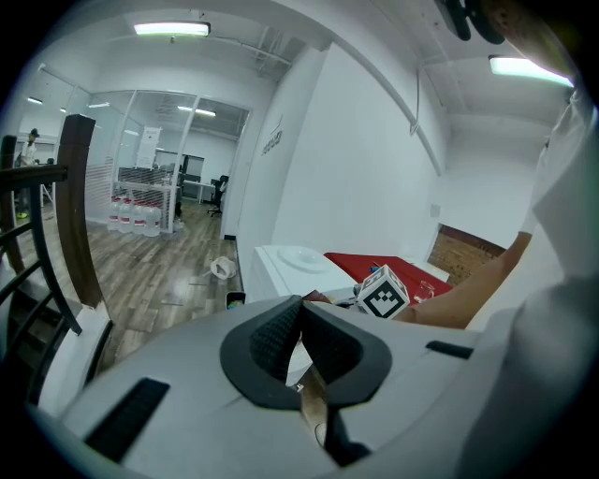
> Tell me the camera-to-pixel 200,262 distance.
Its depth is about 155 cm.
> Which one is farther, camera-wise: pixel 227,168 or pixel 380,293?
Pixel 227,168 is the farther one.
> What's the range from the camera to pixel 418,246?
Its depth is about 182 cm.
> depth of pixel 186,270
That's 131 cm.
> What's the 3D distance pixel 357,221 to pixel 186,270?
Just about 179 cm.
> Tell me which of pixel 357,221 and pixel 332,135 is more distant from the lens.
Pixel 357,221 is farther.
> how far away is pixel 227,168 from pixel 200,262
Close to 448 cm.
